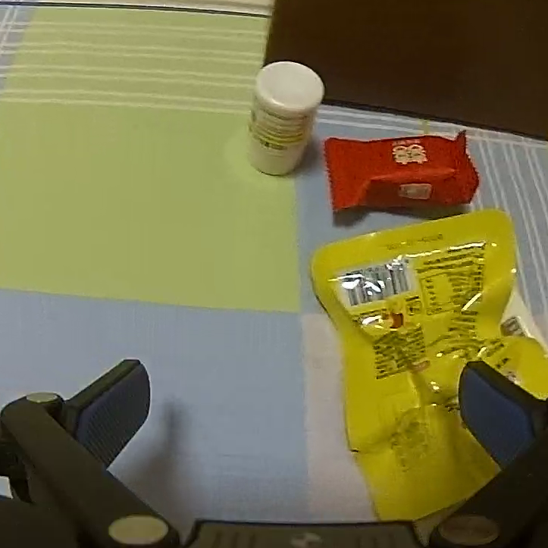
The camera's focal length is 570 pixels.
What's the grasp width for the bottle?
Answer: 2.5 cm
